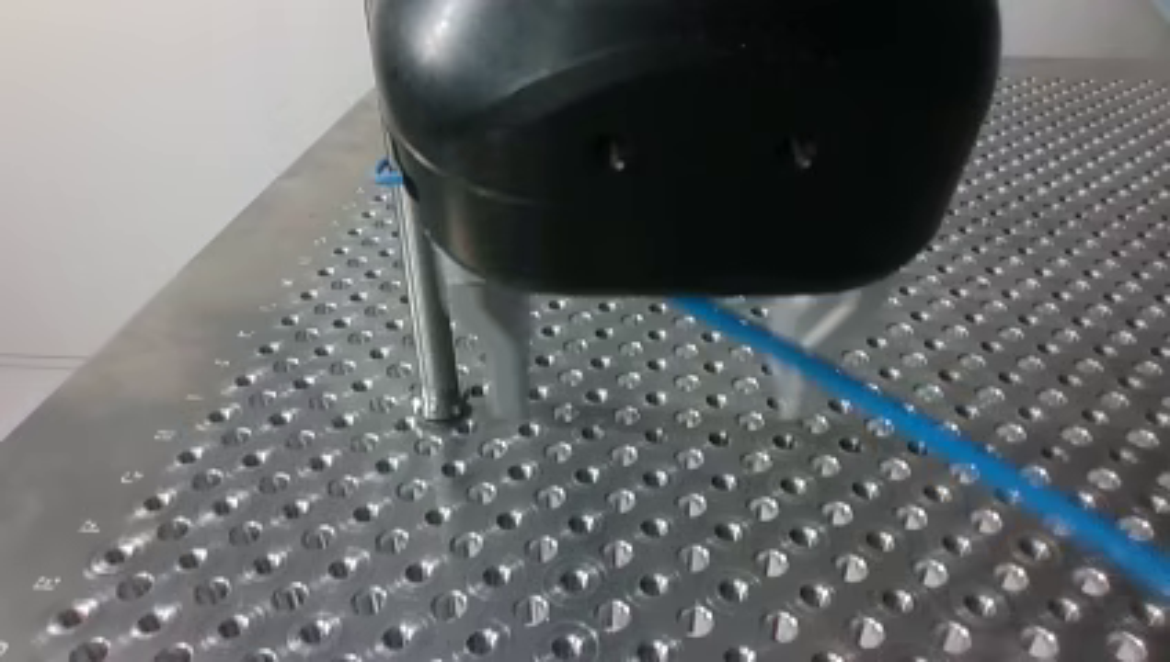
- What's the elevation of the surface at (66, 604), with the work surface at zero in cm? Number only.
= 0.0
